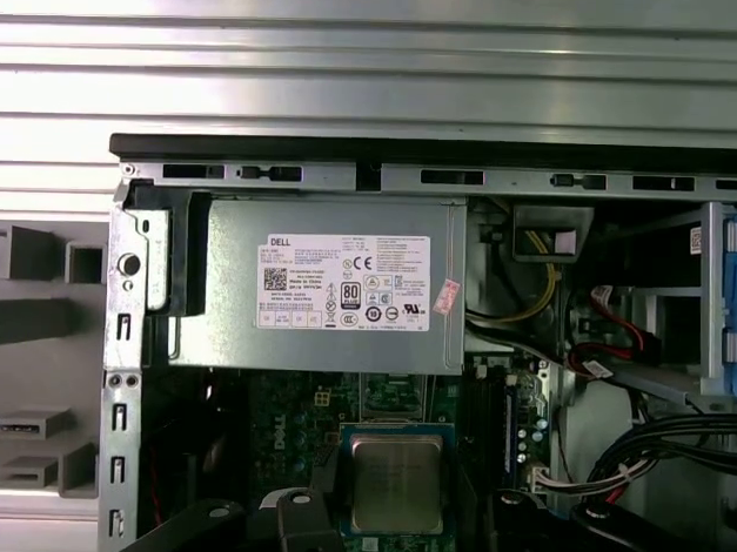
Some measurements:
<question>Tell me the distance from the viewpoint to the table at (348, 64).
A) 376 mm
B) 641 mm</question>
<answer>A</answer>
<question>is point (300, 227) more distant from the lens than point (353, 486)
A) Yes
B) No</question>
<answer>A</answer>
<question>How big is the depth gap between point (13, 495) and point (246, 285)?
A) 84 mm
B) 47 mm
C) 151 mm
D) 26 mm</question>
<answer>C</answer>
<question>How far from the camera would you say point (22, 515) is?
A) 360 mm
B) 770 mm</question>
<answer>A</answer>
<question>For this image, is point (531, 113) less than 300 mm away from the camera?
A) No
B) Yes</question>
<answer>A</answer>
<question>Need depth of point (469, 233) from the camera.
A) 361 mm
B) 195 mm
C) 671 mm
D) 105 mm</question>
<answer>A</answer>
